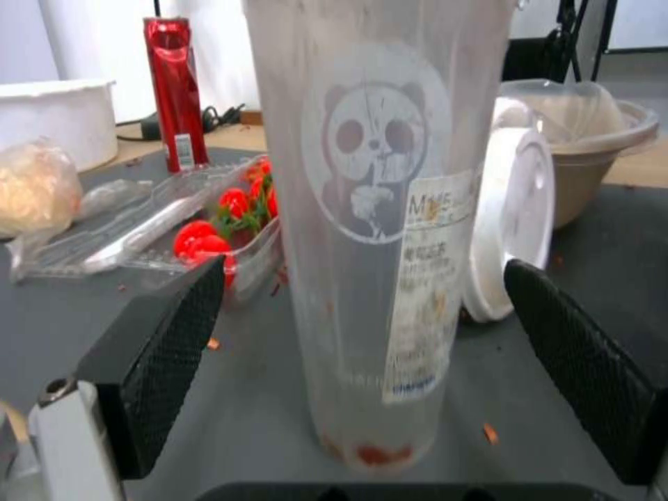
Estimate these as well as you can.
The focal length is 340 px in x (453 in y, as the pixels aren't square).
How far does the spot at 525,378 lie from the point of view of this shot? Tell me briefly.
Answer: About 17.3 cm.
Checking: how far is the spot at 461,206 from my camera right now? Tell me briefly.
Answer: Roughly 9.7 cm from the viewpoint.
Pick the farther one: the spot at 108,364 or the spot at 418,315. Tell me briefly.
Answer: The spot at 418,315 is the more distant one.
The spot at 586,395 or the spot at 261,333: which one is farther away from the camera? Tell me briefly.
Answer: I think the spot at 261,333.
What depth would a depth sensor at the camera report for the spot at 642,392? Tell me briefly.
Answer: Somewhere near 6.9 cm.
